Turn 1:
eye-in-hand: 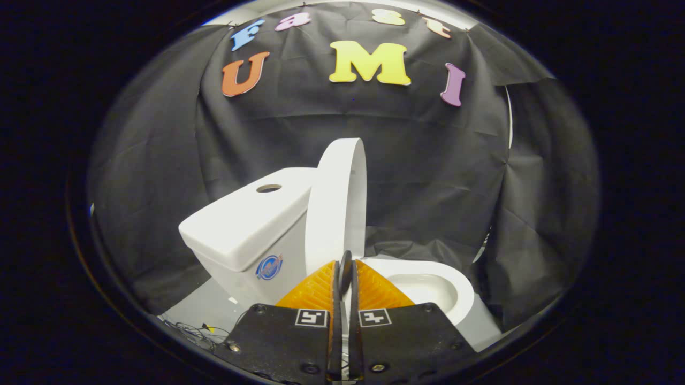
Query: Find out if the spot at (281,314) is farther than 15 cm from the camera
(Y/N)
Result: N
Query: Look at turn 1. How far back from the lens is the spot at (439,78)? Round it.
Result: The depth is 47 cm.
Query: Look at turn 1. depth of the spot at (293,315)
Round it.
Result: About 6 cm from the camera.
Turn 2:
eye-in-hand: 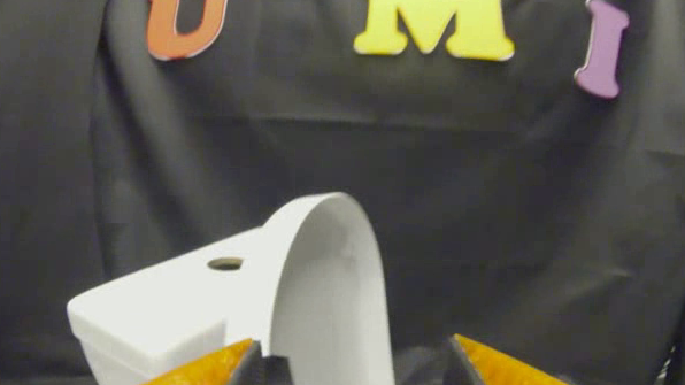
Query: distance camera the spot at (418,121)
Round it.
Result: Roughly 66 cm from the viewpoint.
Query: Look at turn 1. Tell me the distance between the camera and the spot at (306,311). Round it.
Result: Its depth is about 7 cm.
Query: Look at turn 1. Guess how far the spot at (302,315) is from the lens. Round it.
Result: The depth is 6 cm.
